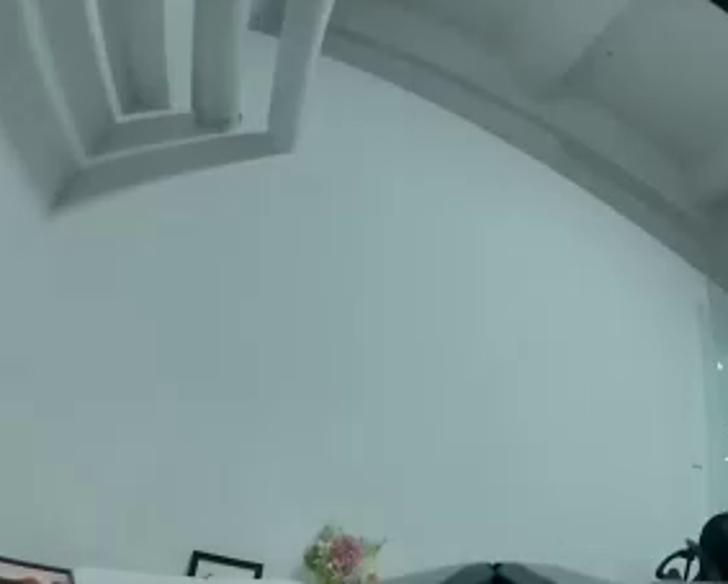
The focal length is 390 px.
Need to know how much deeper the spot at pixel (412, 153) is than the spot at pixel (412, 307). around 0.25 m
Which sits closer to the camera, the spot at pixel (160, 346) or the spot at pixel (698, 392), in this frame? the spot at pixel (160, 346)
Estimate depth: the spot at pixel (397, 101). around 1.42 m
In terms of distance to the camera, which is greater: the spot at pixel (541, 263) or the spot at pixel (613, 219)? the spot at pixel (613, 219)
